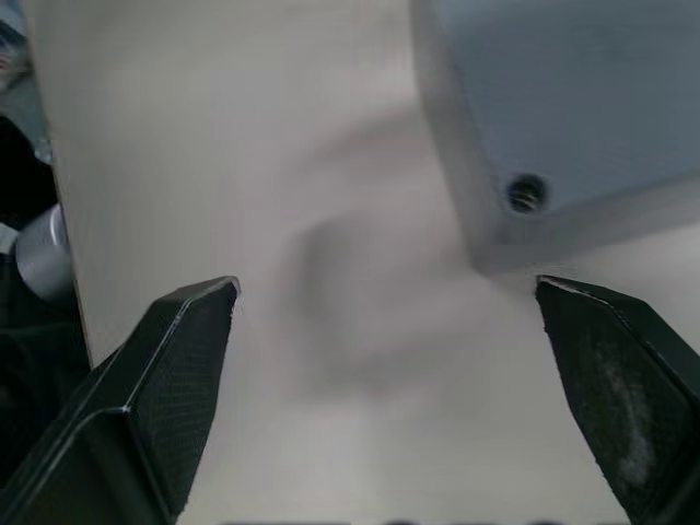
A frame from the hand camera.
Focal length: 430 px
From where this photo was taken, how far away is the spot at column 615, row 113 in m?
0.093 m

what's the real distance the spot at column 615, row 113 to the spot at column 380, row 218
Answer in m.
0.073 m

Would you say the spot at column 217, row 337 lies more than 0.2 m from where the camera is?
no

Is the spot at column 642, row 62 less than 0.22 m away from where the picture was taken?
yes

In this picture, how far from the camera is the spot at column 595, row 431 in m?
0.077 m

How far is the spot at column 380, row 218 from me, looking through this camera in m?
0.145 m

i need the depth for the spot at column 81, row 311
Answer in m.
0.161 m

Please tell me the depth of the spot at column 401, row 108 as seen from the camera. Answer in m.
0.153 m

